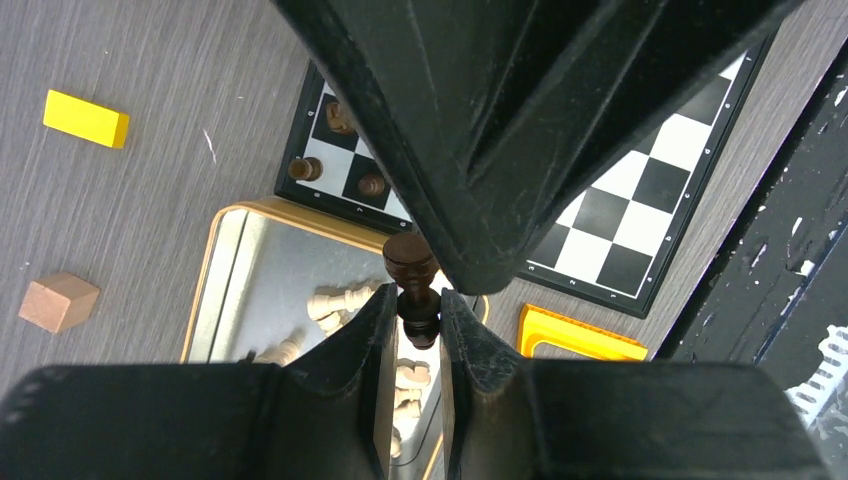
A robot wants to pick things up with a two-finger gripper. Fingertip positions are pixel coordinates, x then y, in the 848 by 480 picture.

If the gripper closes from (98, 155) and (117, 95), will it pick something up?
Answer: Yes

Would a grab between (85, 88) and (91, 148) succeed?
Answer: Yes

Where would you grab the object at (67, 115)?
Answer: [[85, 151], [98, 87]]

